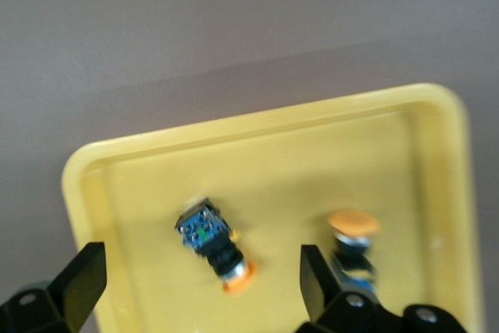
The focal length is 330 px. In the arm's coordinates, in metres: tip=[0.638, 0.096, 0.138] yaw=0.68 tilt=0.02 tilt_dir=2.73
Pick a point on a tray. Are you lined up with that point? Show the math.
Tray: at (383, 152)
Going straight down, the gripper lands at: (216, 182)
Error right in the image ≈ 0.150 m
Error up in the image ≈ 0.025 m
Image right, in the arm's axes = (cos(yaw), sin(yaw)) = (cos(0.68), sin(0.68)) = (0.778, 0.629)
Image up, in the arm's axes = (-sin(yaw), cos(yaw)) = (-0.629, 0.778)
Move = error right · image right + error up · image up = 0.150 · (0.778, 0.629) + 0.025 · (-0.629, 0.778) = (0.101, 0.114) m
New position = tip + move = (0.638, 0.096) + (0.101, 0.114) = (0.739, 0.210) m
Length of the move = √(0.101² + 0.114²) = 0.152 m
Lined up (within 0.02 m)? 0.152 ≥ 0.02, so no
